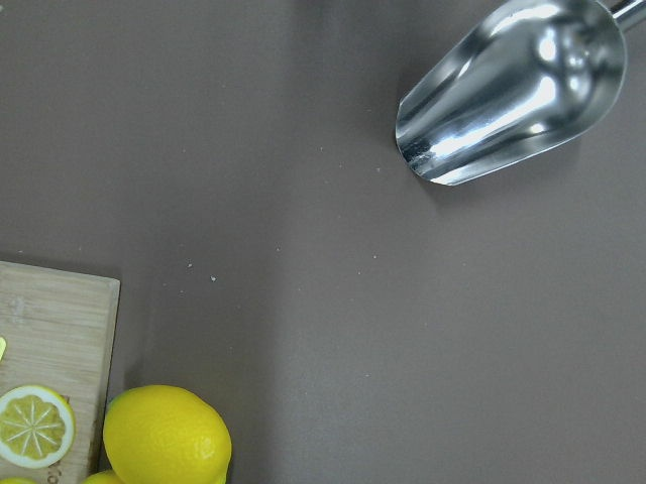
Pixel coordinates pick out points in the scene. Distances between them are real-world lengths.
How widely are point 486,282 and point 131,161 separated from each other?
0.909 feet

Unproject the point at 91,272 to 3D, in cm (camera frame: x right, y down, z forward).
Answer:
(-17.3, 2.4, 34.6)

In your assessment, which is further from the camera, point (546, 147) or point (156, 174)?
point (156, 174)

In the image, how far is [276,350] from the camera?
0.348m

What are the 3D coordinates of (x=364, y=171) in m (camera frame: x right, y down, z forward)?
(0.030, -0.051, 0.344)

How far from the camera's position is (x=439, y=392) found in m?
0.350

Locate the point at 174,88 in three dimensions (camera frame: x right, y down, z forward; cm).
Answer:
(-11.0, -11.2, 34.3)

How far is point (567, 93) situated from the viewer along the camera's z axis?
0.311 m

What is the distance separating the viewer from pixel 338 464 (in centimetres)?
35.1

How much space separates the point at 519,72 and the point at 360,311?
198 mm

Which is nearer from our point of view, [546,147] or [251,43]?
[546,147]

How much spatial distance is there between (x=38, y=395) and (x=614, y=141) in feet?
1.498

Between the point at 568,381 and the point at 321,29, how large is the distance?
0.320 metres

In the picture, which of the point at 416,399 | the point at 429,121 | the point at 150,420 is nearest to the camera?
the point at 150,420

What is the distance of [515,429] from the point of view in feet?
1.150

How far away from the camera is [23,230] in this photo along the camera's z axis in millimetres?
345

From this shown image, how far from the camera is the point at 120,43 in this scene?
13.46 inches

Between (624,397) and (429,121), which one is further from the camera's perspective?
(624,397)

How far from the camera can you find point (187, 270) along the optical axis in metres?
0.347

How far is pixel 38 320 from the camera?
1.093ft

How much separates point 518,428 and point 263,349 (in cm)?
20.0

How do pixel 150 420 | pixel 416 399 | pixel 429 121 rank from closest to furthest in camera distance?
pixel 150 420, pixel 429 121, pixel 416 399
